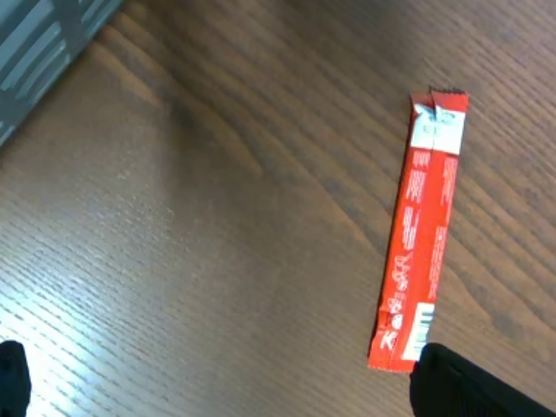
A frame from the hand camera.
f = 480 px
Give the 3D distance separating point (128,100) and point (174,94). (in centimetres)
approx. 2.4 centimetres
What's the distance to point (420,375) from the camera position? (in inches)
approx. 3.8 inches
